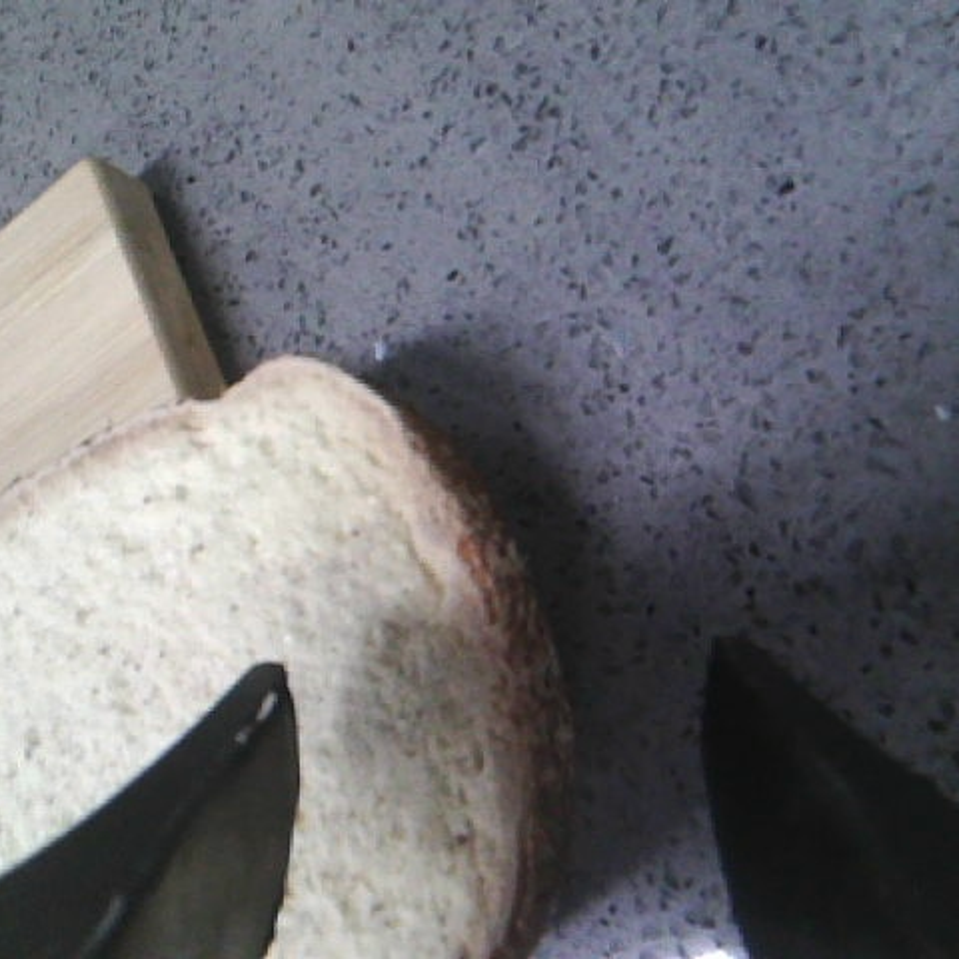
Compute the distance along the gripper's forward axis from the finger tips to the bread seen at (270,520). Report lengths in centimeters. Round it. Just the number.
4

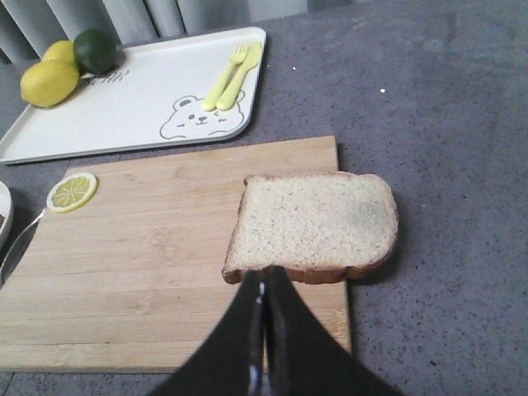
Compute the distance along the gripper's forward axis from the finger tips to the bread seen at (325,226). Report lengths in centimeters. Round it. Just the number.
21

